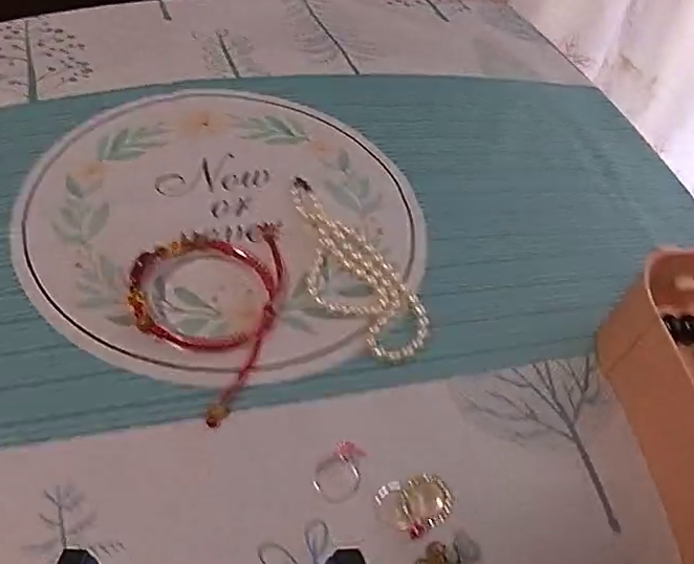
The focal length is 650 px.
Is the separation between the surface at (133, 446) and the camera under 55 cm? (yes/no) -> Yes
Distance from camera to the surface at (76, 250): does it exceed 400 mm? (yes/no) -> No
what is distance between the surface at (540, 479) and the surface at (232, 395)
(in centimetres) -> 13.2 cm
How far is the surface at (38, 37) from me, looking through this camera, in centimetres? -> 40.1 cm
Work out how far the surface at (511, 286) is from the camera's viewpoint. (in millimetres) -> 317 mm
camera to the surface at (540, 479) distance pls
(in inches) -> 9.9 in
